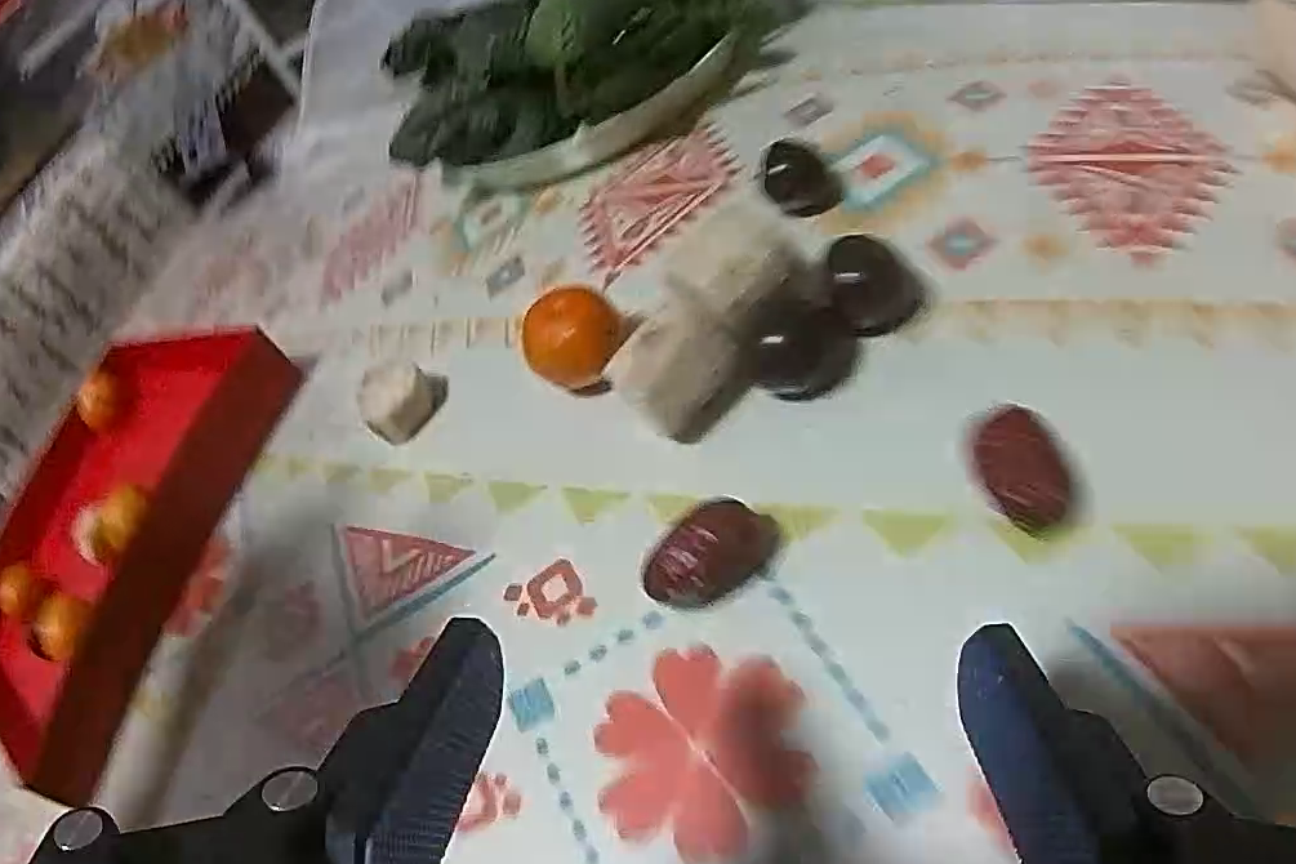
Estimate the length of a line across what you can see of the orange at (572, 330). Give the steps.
Real size ≈ 3.1 cm
Edges: (546, 378), (594, 291)
Apparent size = √((594 − 546)² + (378 − 291)²) = 99 px
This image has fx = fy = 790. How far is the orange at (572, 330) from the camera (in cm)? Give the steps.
Distance from the camera = focal length × real size / apparent size = 790 × 3.1 / 99 = 24.7 cm
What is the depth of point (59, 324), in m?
0.63
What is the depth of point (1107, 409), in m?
0.18
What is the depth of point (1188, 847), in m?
0.06
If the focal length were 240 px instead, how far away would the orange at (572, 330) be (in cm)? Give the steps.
Distance from the camera = focal length × real size / apparent size = 240 × 3.1 / 99 = 7.5 cm
